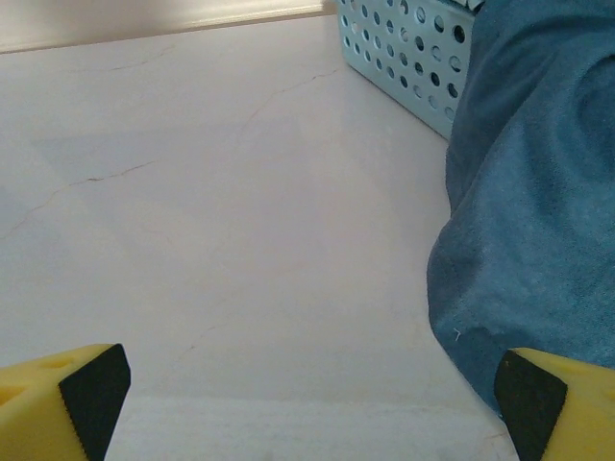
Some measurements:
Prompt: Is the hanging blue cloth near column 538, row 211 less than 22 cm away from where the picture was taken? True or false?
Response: True

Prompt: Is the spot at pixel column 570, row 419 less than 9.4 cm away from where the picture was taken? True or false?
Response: True

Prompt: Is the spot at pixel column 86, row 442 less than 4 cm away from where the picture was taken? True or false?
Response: False

